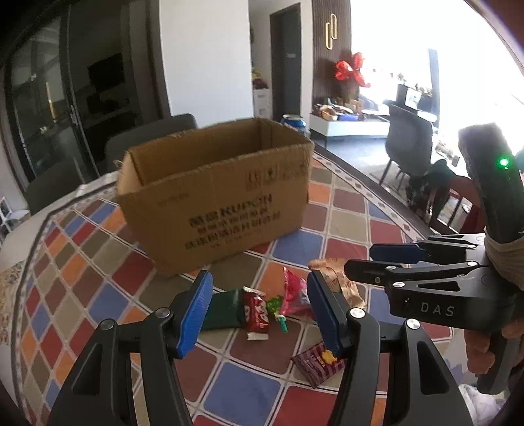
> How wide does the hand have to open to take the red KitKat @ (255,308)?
about 1.0 inches
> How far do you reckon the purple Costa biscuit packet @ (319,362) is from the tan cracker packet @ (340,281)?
about 3.7 inches
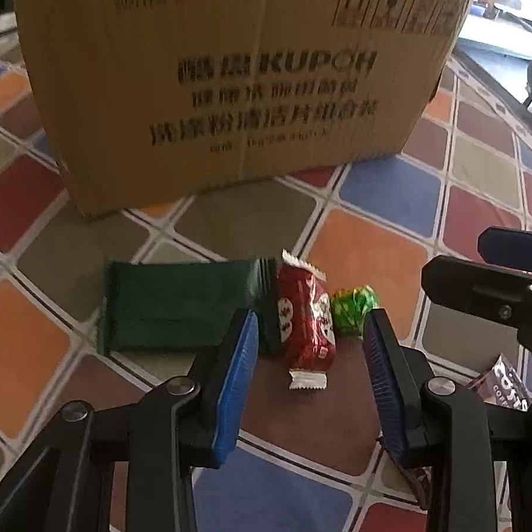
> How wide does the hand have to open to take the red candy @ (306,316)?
about 0.9 inches
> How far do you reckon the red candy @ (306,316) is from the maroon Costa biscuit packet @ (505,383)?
about 4.7 inches
